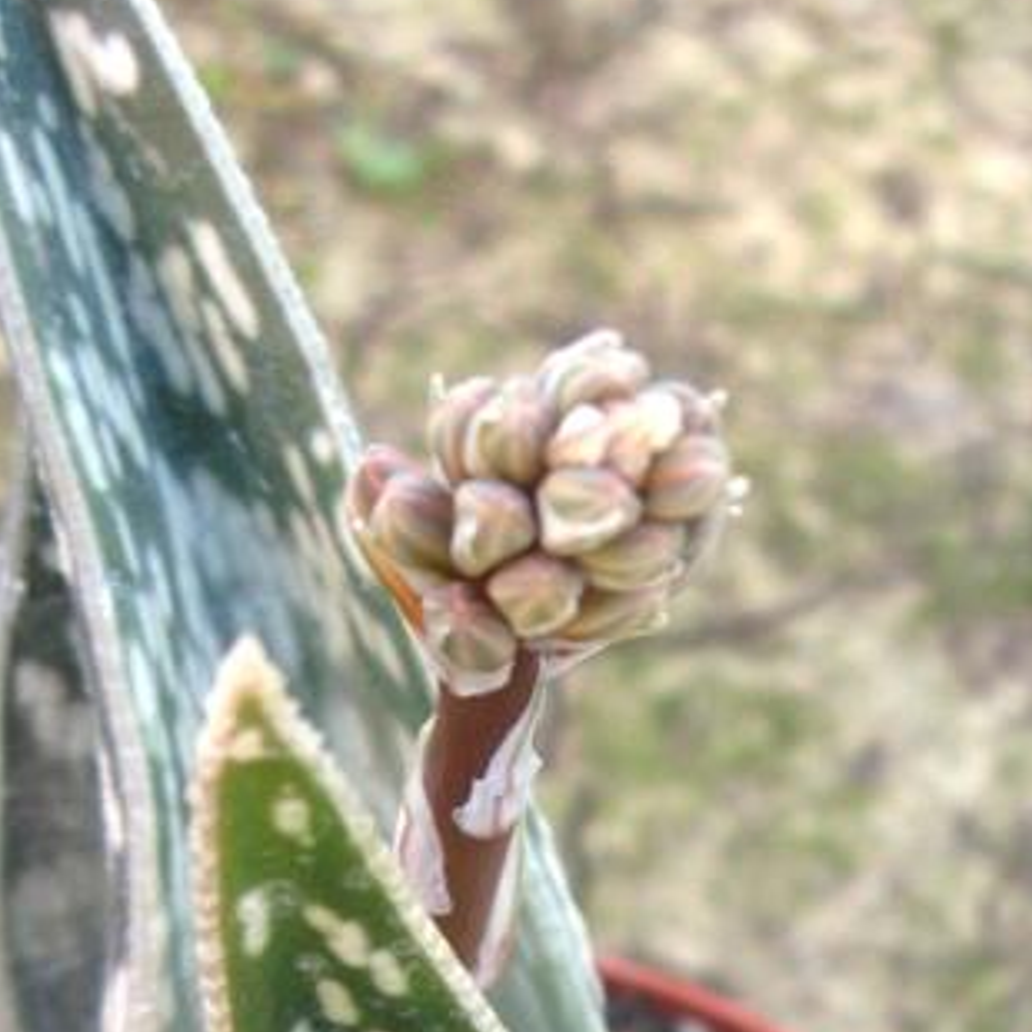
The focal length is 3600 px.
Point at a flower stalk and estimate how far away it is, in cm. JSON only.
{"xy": [530, 584], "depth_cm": 20.0}
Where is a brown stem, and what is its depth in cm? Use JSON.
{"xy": [474, 813], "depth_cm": 22.7}
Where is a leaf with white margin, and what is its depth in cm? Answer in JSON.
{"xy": [41, 853], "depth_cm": 28.4}
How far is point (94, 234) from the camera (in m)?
0.250
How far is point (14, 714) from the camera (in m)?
0.280
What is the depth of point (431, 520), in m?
0.203
